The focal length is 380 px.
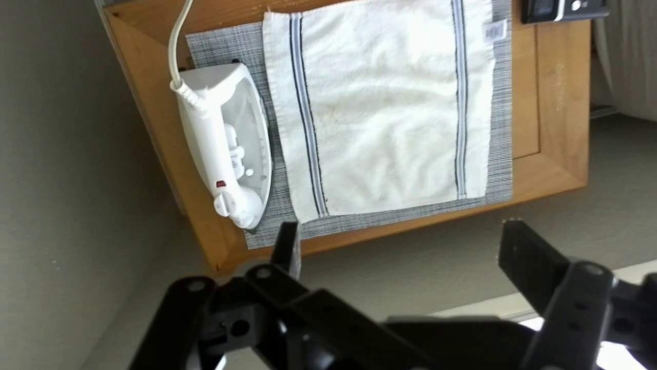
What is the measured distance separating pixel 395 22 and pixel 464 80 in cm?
13.1

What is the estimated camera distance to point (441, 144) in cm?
57.8

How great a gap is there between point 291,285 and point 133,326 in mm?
754

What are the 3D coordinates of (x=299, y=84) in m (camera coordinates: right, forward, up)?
(-0.044, 0.529, 0.146)

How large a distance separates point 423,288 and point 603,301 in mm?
555

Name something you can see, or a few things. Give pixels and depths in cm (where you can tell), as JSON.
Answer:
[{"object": "small red window", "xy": [220, 183]}, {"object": "round white dial", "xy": [224, 203], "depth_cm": 45.1}]

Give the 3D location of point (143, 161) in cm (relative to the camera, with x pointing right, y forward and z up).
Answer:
(-49.6, 99.7, 6.9)

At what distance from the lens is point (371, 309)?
0.614m

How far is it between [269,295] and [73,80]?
0.890m

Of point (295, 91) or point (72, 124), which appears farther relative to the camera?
point (72, 124)

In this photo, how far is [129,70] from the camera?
1.687 feet

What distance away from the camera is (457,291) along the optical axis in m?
0.602

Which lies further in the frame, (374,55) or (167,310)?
(374,55)

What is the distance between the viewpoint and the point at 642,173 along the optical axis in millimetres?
735

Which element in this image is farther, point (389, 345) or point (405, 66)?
point (405, 66)

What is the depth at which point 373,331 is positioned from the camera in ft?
0.272

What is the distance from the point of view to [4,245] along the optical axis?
1.790 ft

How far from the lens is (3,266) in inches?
21.11
